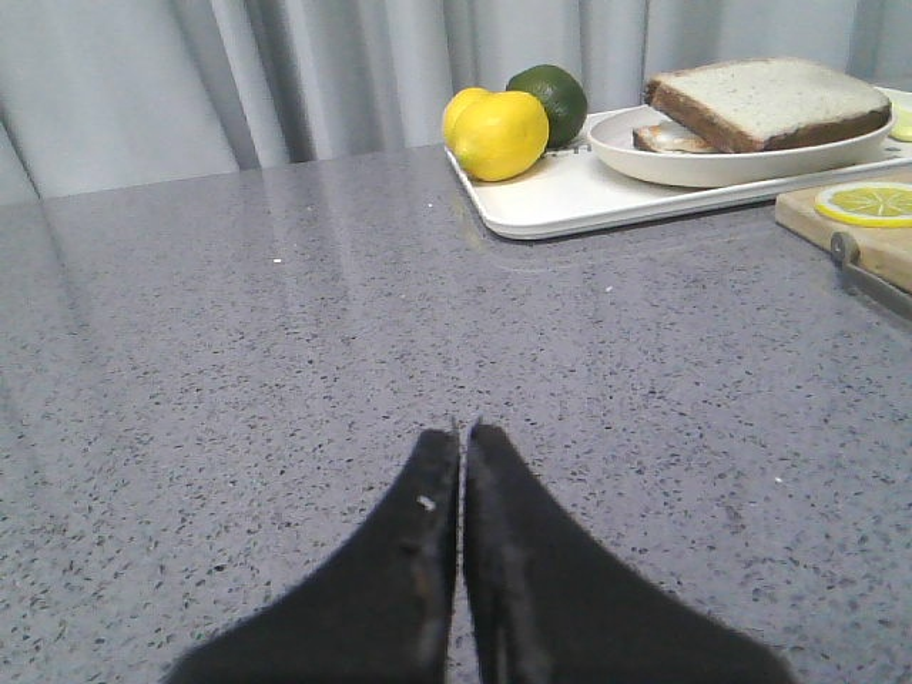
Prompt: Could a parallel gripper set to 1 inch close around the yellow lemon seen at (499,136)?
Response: No

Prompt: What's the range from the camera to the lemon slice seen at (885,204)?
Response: 13.6 inches

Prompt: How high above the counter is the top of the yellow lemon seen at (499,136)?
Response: 2.2 inches

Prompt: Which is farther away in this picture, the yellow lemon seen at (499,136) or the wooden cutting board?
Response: The yellow lemon

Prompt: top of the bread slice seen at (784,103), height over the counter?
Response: 2.3 inches

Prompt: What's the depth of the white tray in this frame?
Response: 19.4 inches

